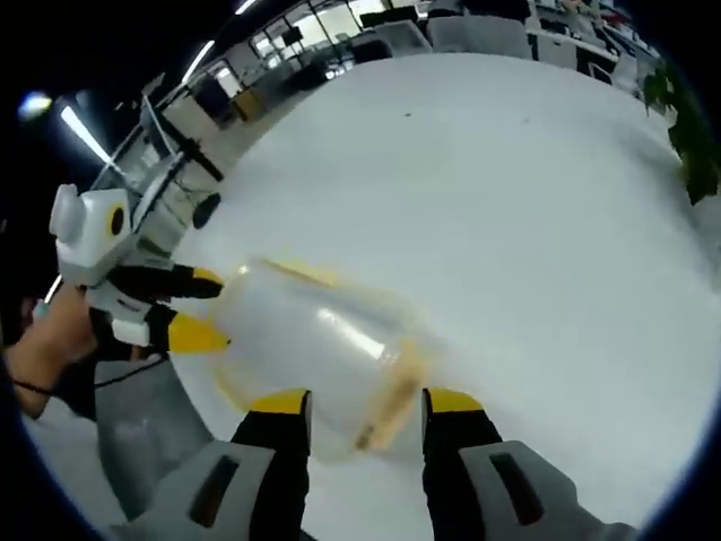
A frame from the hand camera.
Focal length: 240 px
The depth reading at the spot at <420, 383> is 17.0 centimetres.
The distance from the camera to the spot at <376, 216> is 26.9 centimetres.
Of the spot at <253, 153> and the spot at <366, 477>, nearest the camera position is the spot at <366, 477>.
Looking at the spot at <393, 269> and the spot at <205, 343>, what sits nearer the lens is the spot at <205, 343>.
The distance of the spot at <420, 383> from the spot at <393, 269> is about 10.8 centimetres.
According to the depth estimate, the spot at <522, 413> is 12.6 centimetres from the camera.
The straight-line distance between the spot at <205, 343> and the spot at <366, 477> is 16.9 centimetres.
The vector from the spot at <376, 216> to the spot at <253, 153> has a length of 51.4 centimetres.
